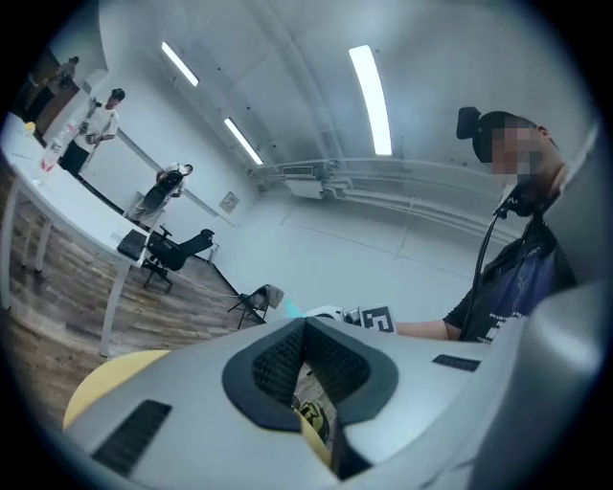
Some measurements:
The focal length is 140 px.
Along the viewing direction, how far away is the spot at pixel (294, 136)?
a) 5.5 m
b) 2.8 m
b

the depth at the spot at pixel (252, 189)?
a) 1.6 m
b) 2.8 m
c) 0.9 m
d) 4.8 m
d

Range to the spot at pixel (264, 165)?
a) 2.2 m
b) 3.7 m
b

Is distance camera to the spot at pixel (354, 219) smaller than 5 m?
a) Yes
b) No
a

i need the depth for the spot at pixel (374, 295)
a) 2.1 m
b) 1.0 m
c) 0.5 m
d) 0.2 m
a

